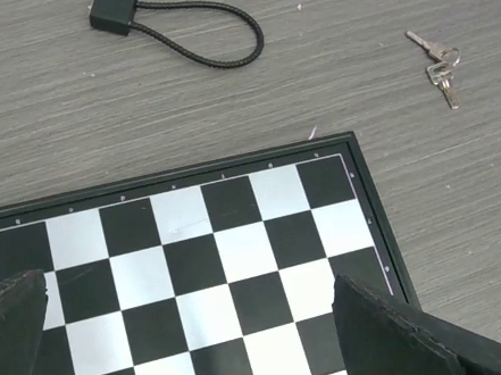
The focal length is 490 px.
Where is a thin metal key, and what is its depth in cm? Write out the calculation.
Position in the image: (439, 72)
Opposite edges: (436, 63), (453, 109)
Size in the image = √((453 - 436)² + (109 - 63)²) = 49 px
Physical size ≈ 4.3 cm
Distance = focal length · physical size / size in the image = 490 · 4.3 / 49 = 43.0 cm
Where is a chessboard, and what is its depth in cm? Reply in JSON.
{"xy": [191, 257], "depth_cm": 32.8}
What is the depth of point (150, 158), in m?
0.369
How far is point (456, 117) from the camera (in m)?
0.400
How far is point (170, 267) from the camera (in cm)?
32.5
